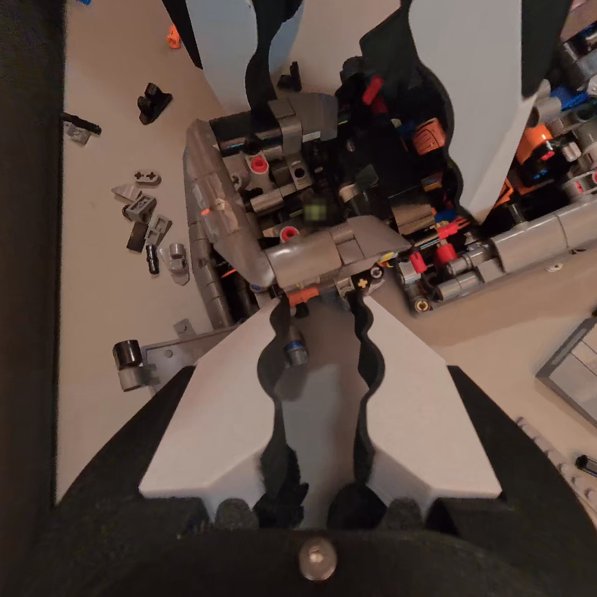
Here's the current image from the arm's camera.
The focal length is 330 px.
(1) Is the gap between the camera and the model at (311, 253) smaller than 7 cm?
A. No
B. Yes
Solution: A. No
(2) Which is closer to the camera if you compare the grey wing panel at (595, 376) and the spot at (376, 486)?
A. the grey wing panel at (595, 376)
B. the spot at (376, 486)
Solution: B. the spot at (376, 486)
(3) Need the closer of the spot at (554, 116) and the spot at (30, 427) to the camera.
A. the spot at (30, 427)
B. the spot at (554, 116)
Solution: B. the spot at (554, 116)
(4) Between the grey wing panel at (595, 376) and the model at (311, 253), how far is it?
A. 8.4 cm
B. 14.8 cm
Solution: B. 14.8 cm
(5) What's the camera depth reading for the spot at (45, 491)?
A. 17.0 cm
B. 30.1 cm
Solution: A. 17.0 cm
